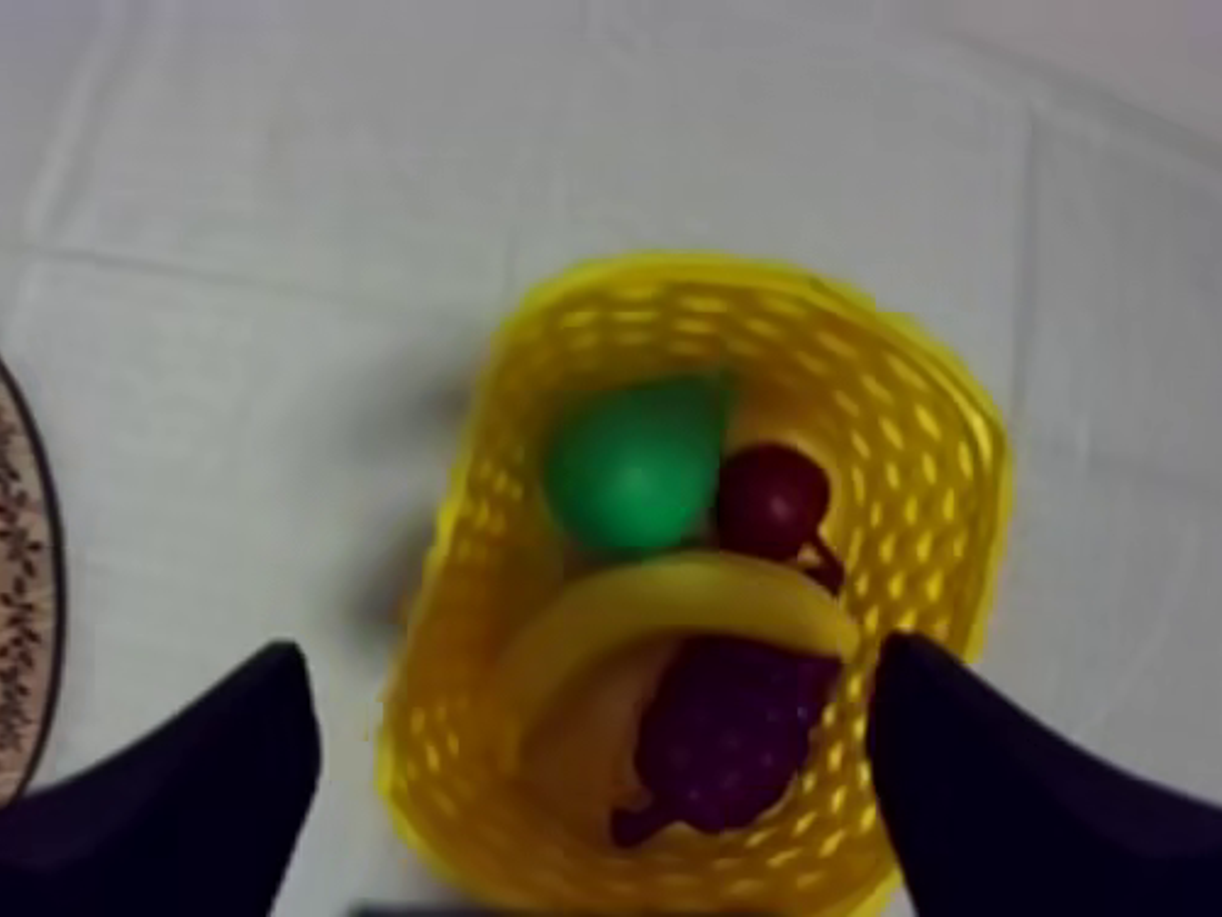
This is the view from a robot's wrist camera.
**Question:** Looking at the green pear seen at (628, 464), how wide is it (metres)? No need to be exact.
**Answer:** roughly 0.06 metres

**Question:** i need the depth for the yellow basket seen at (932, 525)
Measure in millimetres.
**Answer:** roughly 337 millimetres

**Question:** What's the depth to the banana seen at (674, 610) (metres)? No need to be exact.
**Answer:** roughly 0.33 metres

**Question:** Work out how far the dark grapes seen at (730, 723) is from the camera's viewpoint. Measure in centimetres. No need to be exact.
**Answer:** roughly 33 centimetres

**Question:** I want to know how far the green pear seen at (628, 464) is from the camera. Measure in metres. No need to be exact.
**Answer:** roughly 0.33 metres

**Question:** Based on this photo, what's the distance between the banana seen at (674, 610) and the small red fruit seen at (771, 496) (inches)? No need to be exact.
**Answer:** roughly 2 inches

